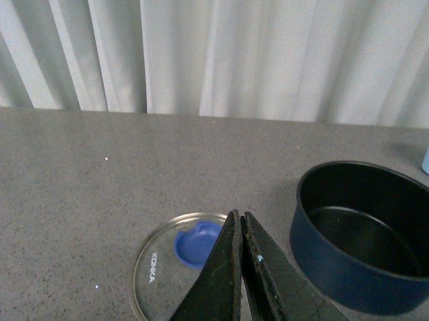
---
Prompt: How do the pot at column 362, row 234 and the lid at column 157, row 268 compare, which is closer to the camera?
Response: the lid

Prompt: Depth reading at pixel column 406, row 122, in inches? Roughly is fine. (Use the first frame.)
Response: 26 in

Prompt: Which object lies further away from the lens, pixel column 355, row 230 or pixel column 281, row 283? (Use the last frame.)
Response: pixel column 355, row 230

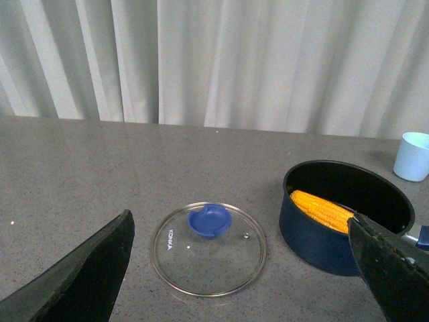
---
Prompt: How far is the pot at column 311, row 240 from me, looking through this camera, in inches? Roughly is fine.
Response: 14 in

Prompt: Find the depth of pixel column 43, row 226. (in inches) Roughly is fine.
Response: 17 in

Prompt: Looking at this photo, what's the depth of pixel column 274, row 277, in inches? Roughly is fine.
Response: 14 in

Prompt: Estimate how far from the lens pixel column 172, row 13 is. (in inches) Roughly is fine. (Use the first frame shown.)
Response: 21 in

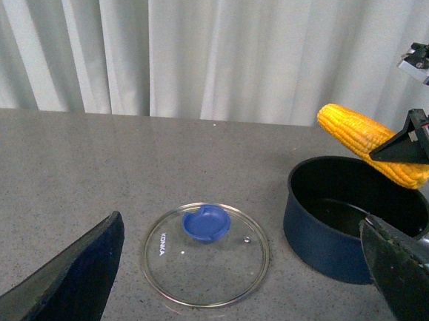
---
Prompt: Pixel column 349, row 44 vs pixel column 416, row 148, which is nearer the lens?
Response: pixel column 416, row 148

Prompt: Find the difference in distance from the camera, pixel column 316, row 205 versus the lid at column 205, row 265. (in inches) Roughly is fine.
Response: 4 in

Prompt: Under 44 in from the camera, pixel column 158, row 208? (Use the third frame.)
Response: yes

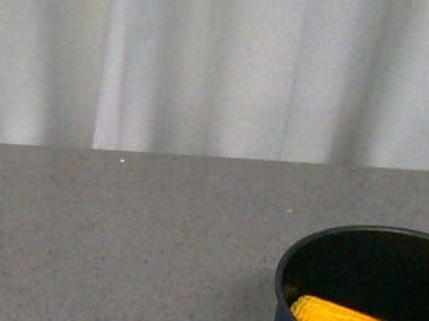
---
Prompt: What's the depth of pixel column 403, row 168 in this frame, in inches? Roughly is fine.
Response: 31 in

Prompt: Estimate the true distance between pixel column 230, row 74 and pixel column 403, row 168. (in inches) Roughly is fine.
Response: 9 in

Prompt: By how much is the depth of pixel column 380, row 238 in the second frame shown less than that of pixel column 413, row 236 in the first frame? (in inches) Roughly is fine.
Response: 10 in

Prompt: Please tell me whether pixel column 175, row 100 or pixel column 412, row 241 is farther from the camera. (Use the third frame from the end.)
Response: pixel column 175, row 100

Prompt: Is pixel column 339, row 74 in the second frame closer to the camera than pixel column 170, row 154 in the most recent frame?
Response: yes

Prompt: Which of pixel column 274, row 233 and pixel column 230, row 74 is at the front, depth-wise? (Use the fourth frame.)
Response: pixel column 274, row 233

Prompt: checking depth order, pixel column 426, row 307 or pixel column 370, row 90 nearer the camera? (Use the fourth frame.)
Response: pixel column 426, row 307

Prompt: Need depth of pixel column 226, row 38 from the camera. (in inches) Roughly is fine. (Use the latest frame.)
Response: 28 in

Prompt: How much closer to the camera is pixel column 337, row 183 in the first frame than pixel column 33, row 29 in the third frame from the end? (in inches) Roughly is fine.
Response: 10 in

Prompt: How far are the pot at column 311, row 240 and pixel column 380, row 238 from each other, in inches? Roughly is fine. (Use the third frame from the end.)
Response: 11 in

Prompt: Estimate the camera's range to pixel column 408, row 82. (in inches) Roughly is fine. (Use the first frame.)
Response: 23 in

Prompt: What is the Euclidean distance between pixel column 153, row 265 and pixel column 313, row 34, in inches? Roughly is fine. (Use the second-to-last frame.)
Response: 22 in

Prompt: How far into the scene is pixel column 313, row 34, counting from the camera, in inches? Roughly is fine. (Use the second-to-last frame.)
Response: 24 in

